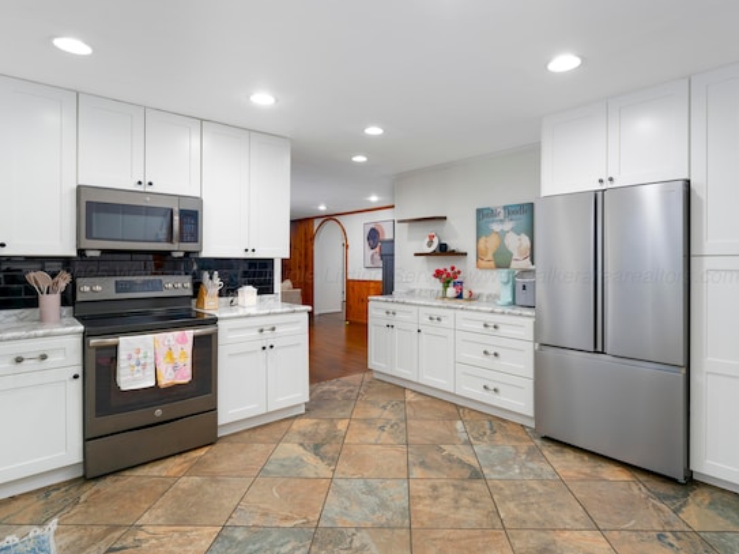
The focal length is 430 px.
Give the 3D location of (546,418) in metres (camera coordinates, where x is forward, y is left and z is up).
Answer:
(2.98, -1.26, -1.01)

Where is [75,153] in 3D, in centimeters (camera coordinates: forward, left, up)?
(280, 184, 78)

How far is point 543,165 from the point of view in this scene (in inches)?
121

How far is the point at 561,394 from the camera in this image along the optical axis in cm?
290

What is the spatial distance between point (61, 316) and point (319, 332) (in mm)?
4841

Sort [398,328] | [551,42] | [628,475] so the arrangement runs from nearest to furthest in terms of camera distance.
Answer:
[551,42] < [628,475] < [398,328]

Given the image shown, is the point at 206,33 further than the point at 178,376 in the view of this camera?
No

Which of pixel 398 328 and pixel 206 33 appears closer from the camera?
pixel 206 33

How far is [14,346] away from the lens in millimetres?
2353

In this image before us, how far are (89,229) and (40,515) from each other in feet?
5.28

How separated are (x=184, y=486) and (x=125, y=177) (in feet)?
6.59

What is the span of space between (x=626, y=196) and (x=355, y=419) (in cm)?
251

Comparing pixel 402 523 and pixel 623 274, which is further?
pixel 623 274

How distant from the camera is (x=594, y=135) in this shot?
2803 millimetres

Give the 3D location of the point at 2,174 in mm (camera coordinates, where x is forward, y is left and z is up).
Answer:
(2590, 2114, 589)

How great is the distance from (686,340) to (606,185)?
1.07 m

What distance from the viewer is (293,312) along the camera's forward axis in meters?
3.41

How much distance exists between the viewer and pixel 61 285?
9.23 feet

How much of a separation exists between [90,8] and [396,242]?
3752 mm

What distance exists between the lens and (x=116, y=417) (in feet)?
8.57

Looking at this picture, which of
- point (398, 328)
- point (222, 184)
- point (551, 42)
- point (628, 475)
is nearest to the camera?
point (551, 42)

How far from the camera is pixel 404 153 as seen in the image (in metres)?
4.18

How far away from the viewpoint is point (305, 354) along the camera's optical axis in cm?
353
